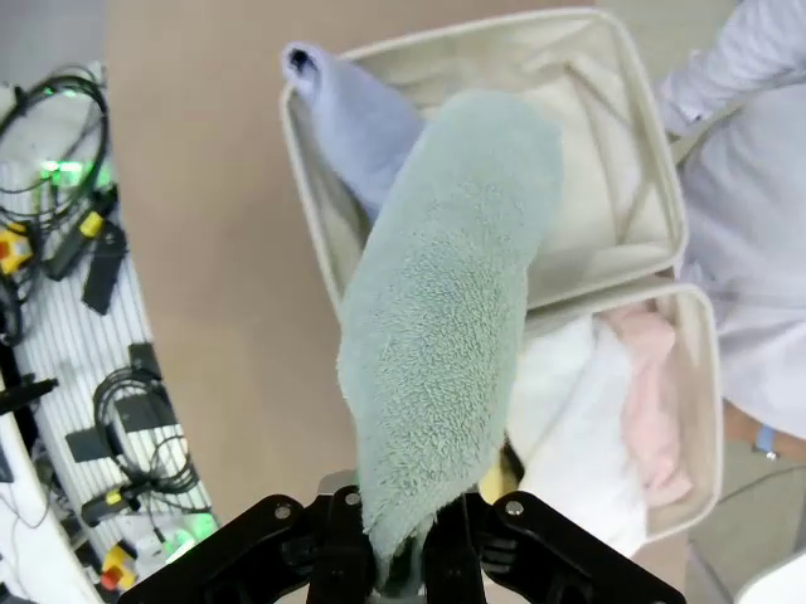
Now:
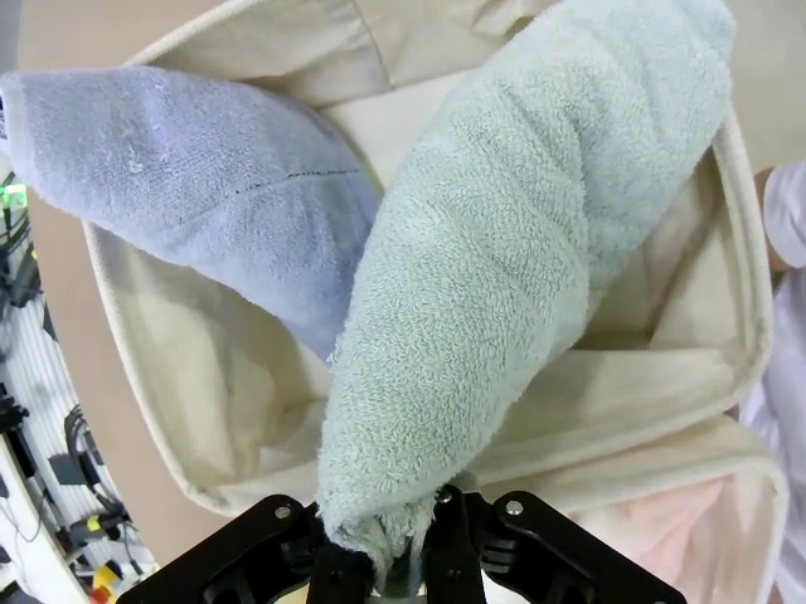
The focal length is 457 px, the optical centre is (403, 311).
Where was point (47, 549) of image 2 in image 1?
[52, 535]
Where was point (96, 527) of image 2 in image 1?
[116, 500]
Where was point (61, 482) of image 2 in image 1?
[77, 460]
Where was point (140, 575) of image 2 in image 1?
[160, 547]
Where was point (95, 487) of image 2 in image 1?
[118, 458]
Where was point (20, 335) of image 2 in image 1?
[47, 312]
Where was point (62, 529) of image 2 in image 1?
[69, 513]
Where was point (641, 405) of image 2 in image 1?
[621, 266]
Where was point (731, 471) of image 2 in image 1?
[671, 292]
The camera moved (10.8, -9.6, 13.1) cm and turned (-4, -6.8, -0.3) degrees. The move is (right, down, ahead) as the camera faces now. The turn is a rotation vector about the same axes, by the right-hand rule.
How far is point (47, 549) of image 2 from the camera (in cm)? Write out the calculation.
In image 1: (52, 535)
Lens distortion: too large to triangulate
Depth: about 67.5 cm
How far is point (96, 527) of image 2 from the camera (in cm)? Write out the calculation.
In image 1: (116, 500)
Lens distortion: too large to triangulate
Depth: about 62.3 cm
